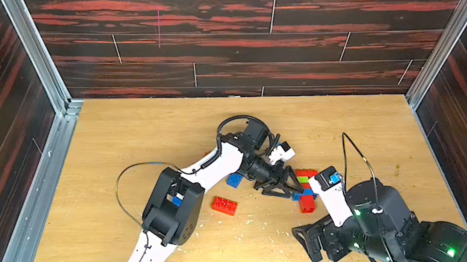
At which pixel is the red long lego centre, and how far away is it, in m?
(220, 204), 0.967 m
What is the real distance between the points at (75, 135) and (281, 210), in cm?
67.2
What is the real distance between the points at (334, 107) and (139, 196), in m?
0.687
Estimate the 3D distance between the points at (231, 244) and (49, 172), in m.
0.582
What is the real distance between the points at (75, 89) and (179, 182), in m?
0.718
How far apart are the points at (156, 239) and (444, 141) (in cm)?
91.0
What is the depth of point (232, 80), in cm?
119.1
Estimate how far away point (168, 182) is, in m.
0.691
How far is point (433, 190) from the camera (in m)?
1.021
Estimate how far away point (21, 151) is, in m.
1.011
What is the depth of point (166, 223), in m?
0.691
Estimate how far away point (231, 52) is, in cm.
109.7
